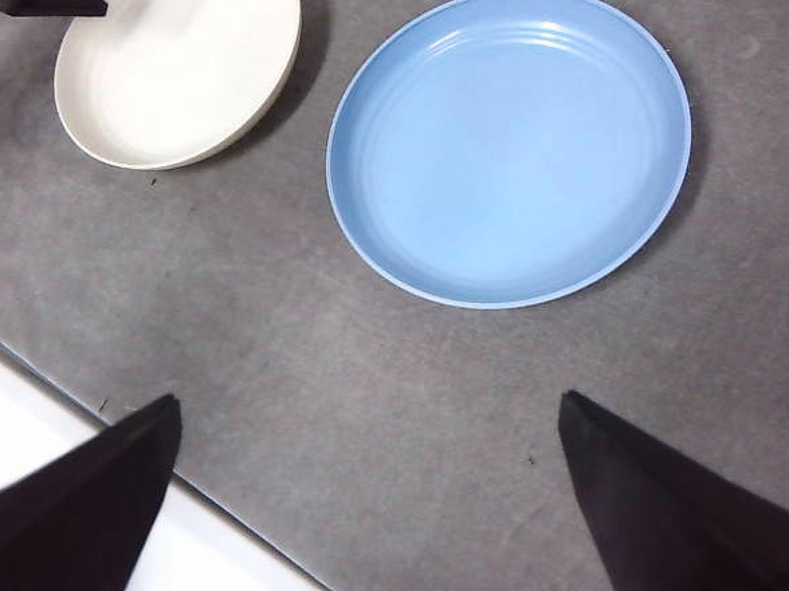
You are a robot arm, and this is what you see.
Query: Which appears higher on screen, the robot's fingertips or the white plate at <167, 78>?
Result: the white plate at <167, 78>
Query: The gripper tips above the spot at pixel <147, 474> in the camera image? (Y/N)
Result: Y
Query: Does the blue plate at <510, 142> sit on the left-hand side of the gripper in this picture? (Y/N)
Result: N
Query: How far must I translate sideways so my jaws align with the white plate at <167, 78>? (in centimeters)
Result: left 15.1cm
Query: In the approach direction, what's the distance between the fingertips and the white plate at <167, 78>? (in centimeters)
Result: 36.9cm
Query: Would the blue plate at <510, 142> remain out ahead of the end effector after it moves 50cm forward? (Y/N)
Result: N
